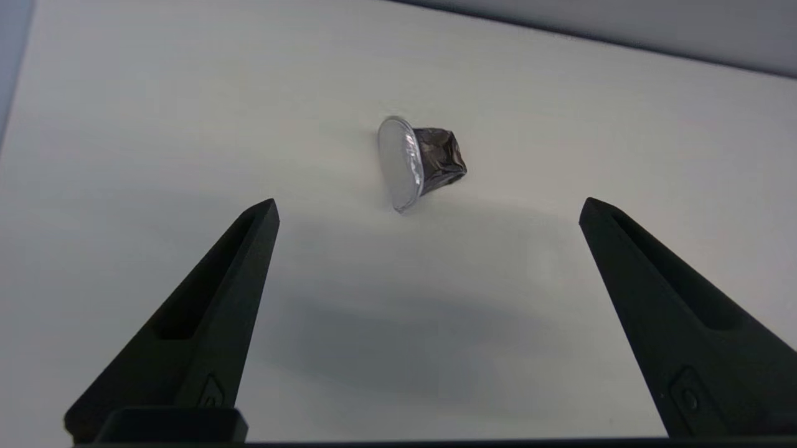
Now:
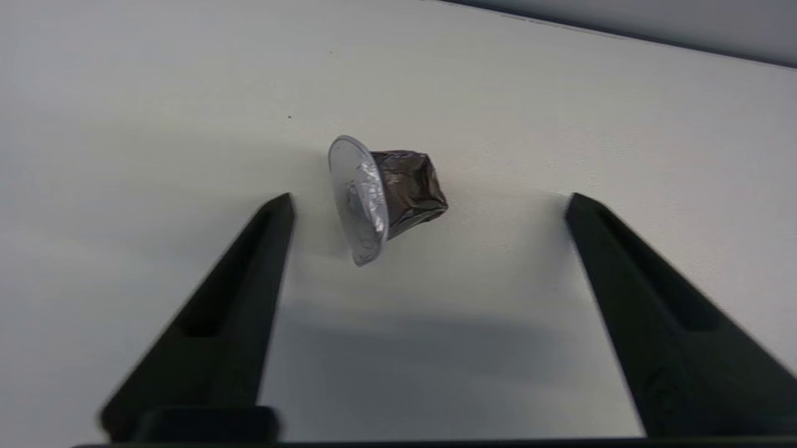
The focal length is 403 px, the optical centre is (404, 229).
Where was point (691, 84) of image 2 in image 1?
[652, 102]
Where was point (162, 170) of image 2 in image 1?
[287, 152]
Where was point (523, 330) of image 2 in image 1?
[529, 268]
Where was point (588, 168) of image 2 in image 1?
[577, 158]
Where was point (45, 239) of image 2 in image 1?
[209, 196]
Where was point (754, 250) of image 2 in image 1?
[696, 219]
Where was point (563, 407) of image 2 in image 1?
[556, 324]
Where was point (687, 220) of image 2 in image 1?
[647, 196]
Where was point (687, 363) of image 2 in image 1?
on the gripper
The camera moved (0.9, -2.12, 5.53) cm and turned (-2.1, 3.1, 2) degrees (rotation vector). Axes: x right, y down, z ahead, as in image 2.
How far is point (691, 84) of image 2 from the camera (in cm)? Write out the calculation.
In image 1: (652, 102)
Lens distortion: small
Corrected for the turn = (652, 102) rotated by (2.1, -3.1, -2) degrees = (621, 82)
Parallax in x = 621 - 691 = -70 px
Pixels from centre = 621 - 404 = 217 px
Depth = (focal length · move right - pixels from centre · move ahead) / parallax = (403 · 0.9 - 217 · 5.53) / (-70) = (362.7 - 1200.01) / (-70) = -837.31 / (-70) = 12.0 cm
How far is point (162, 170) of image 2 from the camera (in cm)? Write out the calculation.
In image 1: (287, 152)
Lens distortion: small
Corrected for the turn = (287, 152) rotated by (2.1, -3.1, -2) degrees = (259, 140)
Parallax in x = 259 - 162 = 97 px
Pixels from centre = 259 - 404 = -145 px
Depth = (focal length · move right - pixels from centre · move ahead) / parallax = (403 · 0.9 - (-145) · 5.53) / 97 = (362.7 - (-801.85)) / 97 = 1164.55 / 97 = 12.0 cm
